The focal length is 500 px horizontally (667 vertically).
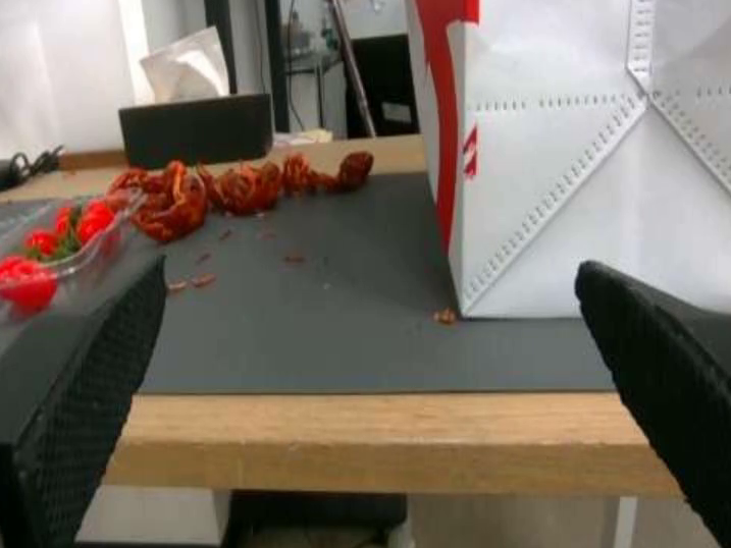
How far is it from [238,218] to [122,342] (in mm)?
453

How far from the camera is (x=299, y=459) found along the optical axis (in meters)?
0.248

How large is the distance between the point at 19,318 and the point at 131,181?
9.68 inches

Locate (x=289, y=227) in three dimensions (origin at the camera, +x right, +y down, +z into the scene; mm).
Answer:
(-80, -36, 505)

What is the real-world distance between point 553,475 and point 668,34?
0.192 m

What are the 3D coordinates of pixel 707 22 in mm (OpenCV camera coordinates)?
(184, -102, 278)

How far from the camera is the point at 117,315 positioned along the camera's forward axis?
9.9 cm

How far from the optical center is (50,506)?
0.076 m

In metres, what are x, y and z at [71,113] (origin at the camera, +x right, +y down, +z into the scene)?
(-0.538, -0.220, 0.855)

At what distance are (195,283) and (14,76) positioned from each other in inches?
30.34

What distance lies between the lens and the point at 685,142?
296 millimetres

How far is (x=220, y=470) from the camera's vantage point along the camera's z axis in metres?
0.252

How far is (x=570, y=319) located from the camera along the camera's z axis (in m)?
0.325

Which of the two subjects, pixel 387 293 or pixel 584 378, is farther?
pixel 387 293

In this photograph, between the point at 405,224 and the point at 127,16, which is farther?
the point at 127,16

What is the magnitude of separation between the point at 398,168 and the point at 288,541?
0.857 meters

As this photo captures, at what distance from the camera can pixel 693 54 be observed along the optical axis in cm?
28.3

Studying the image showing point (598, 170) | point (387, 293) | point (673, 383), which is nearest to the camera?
point (673, 383)

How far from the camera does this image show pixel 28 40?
86.2 centimetres

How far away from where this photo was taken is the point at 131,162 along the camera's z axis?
0.791 metres

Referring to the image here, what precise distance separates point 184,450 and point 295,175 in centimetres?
38.7

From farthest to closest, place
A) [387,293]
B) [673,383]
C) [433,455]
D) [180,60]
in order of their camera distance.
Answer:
[180,60]
[387,293]
[433,455]
[673,383]
